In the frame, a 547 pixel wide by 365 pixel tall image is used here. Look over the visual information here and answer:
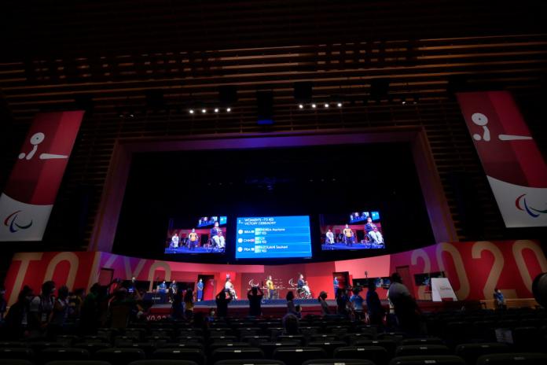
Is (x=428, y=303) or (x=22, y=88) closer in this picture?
(x=428, y=303)

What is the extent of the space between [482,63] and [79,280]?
13.7 metres

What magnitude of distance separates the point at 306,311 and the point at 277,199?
630 centimetres

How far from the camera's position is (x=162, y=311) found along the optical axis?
840 centimetres

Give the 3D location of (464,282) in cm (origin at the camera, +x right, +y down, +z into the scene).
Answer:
(531, 278, 754)

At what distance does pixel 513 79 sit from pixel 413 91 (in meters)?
3.04

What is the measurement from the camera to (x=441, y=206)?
848 cm

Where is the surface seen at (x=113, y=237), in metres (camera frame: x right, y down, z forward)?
(-5.45, 1.89, 9.27)

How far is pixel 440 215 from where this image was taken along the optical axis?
8.48 meters

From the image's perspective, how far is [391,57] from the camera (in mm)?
8414

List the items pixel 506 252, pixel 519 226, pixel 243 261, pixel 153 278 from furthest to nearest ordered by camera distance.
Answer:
pixel 243 261 > pixel 153 278 > pixel 506 252 > pixel 519 226

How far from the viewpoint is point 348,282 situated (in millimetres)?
13477

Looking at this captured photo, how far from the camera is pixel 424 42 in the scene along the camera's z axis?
820 centimetres

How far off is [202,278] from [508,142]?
550 inches

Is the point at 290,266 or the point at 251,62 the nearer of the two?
the point at 251,62

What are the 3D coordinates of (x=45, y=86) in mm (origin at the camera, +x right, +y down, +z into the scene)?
(-7595, -3188, 9078)

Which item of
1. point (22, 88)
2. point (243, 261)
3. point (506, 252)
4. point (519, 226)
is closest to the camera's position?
point (519, 226)

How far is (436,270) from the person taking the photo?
27.1 feet

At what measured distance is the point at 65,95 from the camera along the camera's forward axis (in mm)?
9336

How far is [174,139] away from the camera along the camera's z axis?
975cm

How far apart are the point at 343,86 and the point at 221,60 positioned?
4.12 m

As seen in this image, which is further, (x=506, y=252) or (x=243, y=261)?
(x=243, y=261)

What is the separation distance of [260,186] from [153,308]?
22.7 ft
